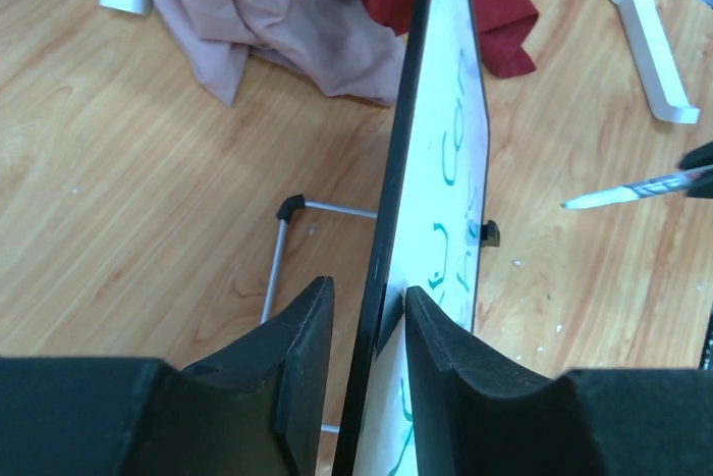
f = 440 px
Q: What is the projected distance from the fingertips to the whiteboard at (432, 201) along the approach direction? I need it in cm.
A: 4.1 cm
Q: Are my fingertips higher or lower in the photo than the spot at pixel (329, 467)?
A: higher
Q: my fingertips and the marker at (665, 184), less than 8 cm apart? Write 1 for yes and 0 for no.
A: 0
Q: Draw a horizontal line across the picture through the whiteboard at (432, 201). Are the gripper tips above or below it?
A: below
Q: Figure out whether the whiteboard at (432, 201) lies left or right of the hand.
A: right
